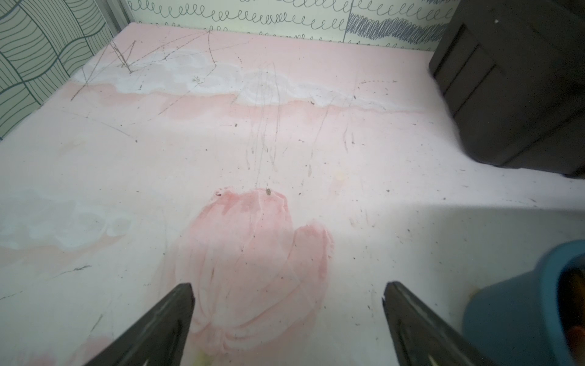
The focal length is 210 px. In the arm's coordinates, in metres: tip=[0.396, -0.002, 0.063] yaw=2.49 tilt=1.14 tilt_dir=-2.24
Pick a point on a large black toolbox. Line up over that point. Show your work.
Large black toolbox: pixel (506, 65)
Where the gripper would land: (286, 310)
Error right in the picture: about 0.190 m
Error up in the picture: about 0.161 m
Picture right, in the arm's axes = (cos(yaw), sin(yaw)) = (cos(2.49), sin(2.49)) = (-0.795, 0.606)
Picture up, in the arm's axes = (-sin(yaw), cos(yaw)) = (-0.606, -0.795)
Move = error right * picture right + error up * picture up = 0.190 * (-0.795, 0.606) + 0.161 * (-0.606, -0.795) = (-0.249, -0.013) m
Goal = tip + move = (0.396, -0.002) + (-0.249, -0.013) = (0.147, -0.015) m
Distance to move = sqrt((-0.249)^2 + (-0.013)^2) = 0.249 m
Lined up before the move (within 0.02 m)? 0.249 >= 0.02, so no
